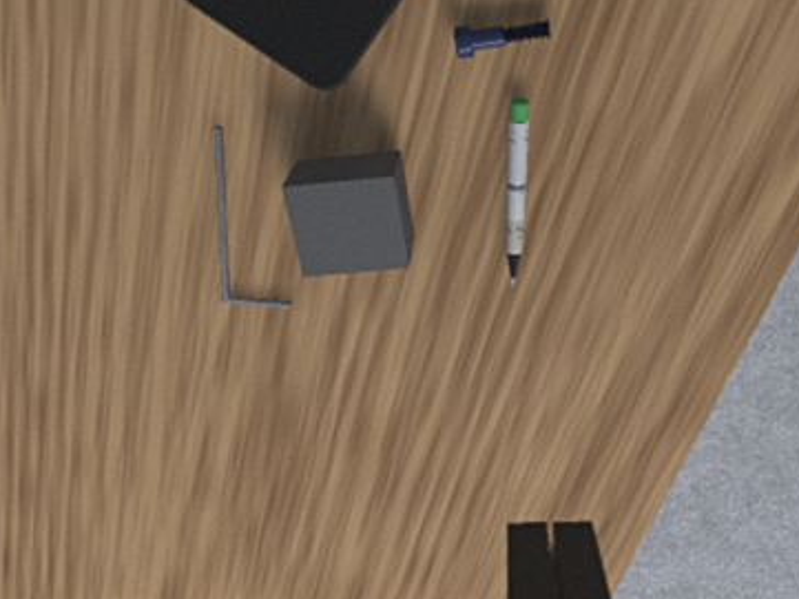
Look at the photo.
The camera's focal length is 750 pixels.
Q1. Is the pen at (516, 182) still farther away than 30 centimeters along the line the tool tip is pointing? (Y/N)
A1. N

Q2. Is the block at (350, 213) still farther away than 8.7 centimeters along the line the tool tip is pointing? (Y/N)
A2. Y

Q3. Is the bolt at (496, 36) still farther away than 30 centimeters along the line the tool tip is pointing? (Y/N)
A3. N

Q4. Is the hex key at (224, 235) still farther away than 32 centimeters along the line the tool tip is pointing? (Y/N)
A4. N

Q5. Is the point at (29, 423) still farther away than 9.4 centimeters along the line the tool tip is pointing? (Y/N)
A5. Y

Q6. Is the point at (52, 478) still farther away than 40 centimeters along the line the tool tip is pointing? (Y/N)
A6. N

